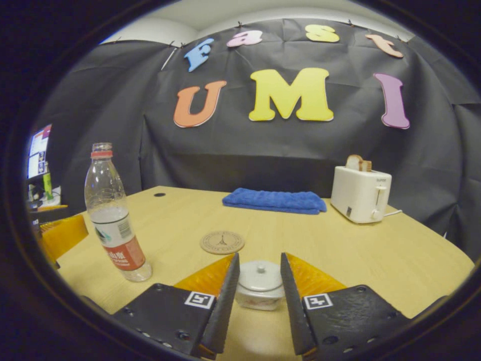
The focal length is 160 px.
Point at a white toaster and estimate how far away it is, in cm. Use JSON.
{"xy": [361, 187], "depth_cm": 39.0}
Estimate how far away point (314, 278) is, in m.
0.089
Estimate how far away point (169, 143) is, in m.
0.727
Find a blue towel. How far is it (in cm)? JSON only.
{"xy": [303, 202], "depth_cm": 56.1}
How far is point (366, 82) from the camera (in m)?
0.458
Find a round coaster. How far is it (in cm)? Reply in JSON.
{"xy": [223, 242], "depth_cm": 30.9}
